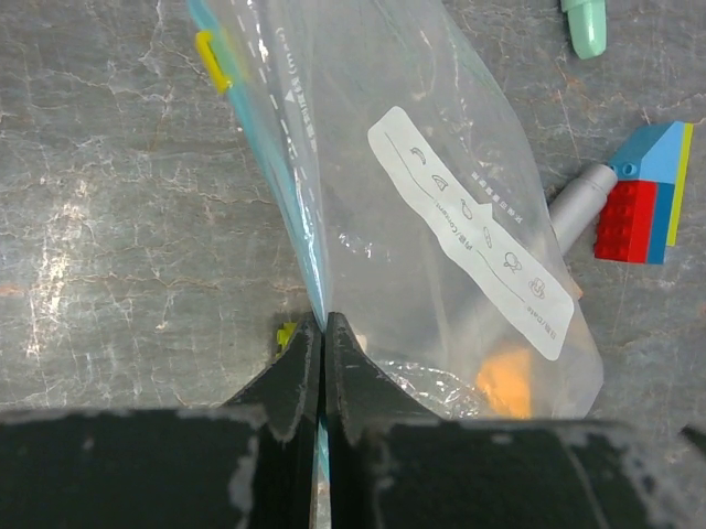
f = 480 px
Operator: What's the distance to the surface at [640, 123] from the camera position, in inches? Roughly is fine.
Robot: About 16 inches
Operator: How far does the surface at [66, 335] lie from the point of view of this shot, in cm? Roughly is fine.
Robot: About 27 centimetres
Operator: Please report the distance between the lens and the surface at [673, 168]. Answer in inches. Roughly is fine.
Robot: About 15 inches
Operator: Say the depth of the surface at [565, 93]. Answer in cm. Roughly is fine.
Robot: About 37 centimetres
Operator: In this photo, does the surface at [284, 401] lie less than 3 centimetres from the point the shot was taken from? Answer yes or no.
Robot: No
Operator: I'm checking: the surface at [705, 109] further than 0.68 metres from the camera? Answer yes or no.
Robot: No
